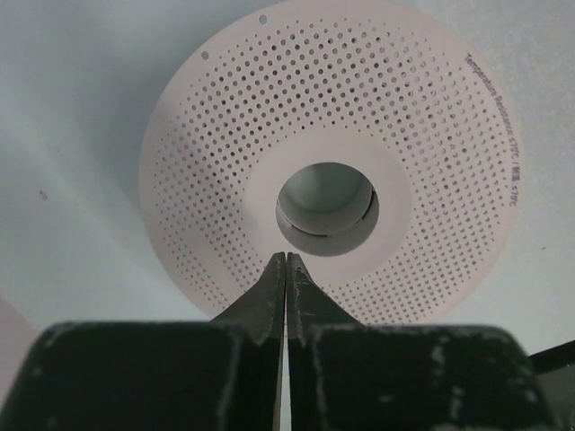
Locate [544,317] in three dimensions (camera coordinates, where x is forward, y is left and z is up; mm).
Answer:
(291, -212, -83)

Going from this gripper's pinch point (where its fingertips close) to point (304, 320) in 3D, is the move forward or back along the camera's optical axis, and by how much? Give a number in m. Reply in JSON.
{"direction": "back", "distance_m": 0.071}

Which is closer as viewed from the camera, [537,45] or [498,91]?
[498,91]

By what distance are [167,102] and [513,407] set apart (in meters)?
0.17

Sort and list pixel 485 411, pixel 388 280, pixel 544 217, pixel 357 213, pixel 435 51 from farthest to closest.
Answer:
pixel 544 217, pixel 357 213, pixel 388 280, pixel 435 51, pixel 485 411

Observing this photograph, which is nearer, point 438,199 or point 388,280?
point 438,199

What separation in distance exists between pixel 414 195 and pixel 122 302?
251mm

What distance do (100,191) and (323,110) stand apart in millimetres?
183

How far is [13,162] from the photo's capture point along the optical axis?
248 millimetres

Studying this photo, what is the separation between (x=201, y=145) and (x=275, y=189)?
0.04 meters

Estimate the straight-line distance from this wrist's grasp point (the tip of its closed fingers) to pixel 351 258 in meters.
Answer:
0.06

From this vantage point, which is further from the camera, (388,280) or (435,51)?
(388,280)

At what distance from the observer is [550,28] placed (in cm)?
20.4

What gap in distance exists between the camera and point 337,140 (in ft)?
0.55

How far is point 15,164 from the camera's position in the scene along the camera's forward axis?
24.9cm

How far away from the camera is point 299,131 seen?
0.17m

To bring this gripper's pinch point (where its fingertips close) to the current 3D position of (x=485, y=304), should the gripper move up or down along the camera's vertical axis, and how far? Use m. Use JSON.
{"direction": "down", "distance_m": 0.054}

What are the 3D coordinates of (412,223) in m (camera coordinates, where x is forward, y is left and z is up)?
(0.185, -0.064, -0.003)

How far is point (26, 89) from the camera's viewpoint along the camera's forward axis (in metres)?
0.23

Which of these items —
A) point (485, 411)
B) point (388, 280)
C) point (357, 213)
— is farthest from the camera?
point (357, 213)

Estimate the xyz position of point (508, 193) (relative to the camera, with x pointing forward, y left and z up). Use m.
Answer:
(0.176, -0.110, 0.013)

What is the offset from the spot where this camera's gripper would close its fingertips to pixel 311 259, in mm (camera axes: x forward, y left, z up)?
(49, -14, -6)

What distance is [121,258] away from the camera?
278 millimetres

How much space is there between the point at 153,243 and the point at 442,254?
160 millimetres

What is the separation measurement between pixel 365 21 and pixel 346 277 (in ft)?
0.42

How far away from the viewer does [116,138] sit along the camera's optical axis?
0.784 feet

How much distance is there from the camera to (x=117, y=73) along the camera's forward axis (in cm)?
22.2
